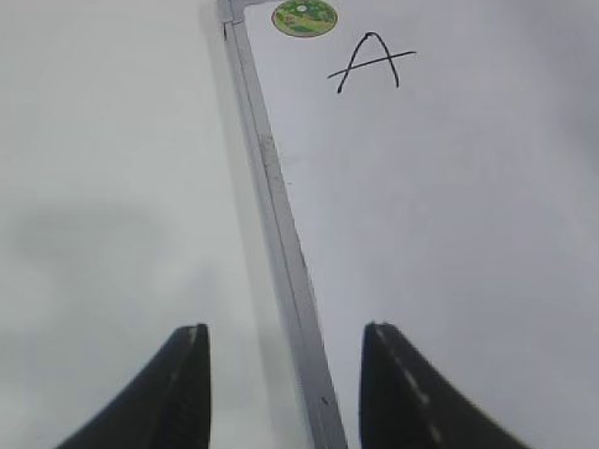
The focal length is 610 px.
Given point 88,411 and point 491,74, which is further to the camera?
point 491,74

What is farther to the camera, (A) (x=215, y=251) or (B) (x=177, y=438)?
(A) (x=215, y=251)

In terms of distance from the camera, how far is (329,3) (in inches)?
24.21

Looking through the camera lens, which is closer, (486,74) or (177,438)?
(177,438)

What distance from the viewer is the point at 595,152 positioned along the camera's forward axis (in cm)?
50.1

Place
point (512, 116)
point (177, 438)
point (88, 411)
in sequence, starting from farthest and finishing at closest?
point (512, 116) → point (88, 411) → point (177, 438)

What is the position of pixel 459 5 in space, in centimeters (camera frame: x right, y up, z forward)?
(16.1, 22.1, 61.8)

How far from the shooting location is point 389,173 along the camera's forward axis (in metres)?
0.481

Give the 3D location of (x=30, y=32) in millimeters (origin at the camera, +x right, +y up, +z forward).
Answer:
(-258, 184, 574)

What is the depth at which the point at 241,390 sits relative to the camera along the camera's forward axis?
37.1cm

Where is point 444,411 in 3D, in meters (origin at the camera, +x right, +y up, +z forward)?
(0.020, -0.026, 0.087)

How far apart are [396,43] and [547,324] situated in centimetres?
30.1

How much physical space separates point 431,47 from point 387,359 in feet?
1.715

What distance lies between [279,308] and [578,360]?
0.189 meters

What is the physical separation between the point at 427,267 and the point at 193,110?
0.785ft

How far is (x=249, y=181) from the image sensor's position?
18.61 inches

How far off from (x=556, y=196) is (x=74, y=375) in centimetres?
36.5

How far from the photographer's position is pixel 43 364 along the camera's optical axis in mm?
376

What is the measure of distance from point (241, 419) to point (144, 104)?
0.952 ft

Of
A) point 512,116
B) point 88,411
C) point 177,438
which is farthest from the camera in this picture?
point 512,116

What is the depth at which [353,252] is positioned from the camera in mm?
434

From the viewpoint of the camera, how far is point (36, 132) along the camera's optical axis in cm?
49.5

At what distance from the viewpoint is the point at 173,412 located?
87 mm
